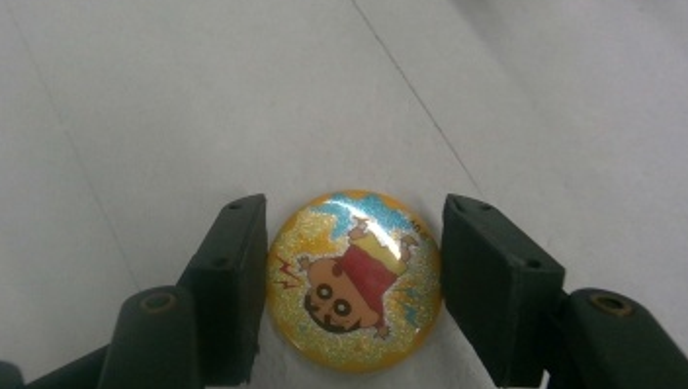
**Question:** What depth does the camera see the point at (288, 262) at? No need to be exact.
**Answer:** About 3 inches

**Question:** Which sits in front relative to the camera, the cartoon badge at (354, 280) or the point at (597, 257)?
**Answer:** The cartoon badge at (354, 280)

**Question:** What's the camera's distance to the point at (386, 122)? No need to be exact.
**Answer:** About 5 inches

